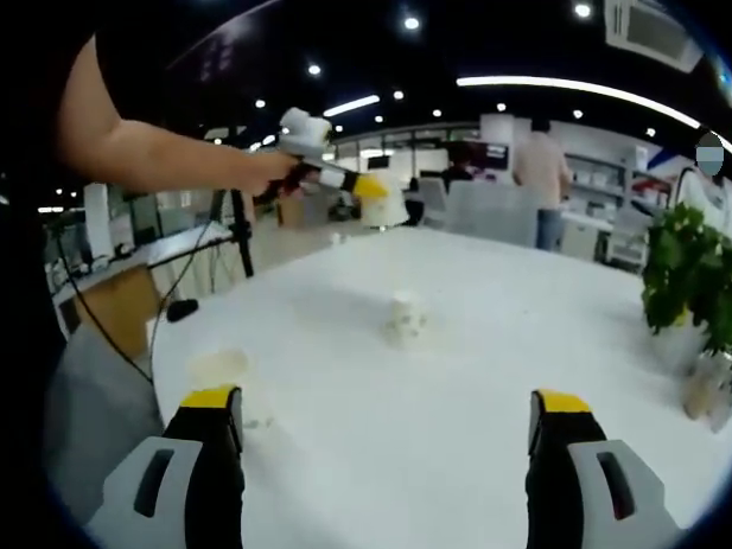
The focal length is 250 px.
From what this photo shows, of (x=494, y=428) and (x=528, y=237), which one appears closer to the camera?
(x=494, y=428)

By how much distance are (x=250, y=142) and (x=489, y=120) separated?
571.8 cm

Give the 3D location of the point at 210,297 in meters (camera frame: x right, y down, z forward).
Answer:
(-0.427, 0.058, 0.591)

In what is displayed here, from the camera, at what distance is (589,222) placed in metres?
1.790

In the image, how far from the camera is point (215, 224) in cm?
74.7

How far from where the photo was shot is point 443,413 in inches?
10.02

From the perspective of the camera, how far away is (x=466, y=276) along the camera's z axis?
630 mm

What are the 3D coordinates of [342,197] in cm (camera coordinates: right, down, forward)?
(-57.1, -181.8, 572.5)

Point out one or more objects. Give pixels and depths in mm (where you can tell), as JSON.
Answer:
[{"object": "paper cup", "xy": [407, 316], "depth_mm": 363}, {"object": "leafy potted plant", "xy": [697, 278]}, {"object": "tripod", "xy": [234, 230]}]

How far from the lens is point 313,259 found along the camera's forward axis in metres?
0.844

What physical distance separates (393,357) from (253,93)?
4.768 meters

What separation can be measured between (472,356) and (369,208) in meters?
0.273

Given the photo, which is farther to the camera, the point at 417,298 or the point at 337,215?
the point at 337,215

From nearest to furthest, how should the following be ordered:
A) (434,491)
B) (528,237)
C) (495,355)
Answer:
(434,491) < (495,355) < (528,237)

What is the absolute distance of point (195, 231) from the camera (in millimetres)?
757

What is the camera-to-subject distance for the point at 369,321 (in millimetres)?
460

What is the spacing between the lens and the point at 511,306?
1.541 ft

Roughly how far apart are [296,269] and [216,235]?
267 mm
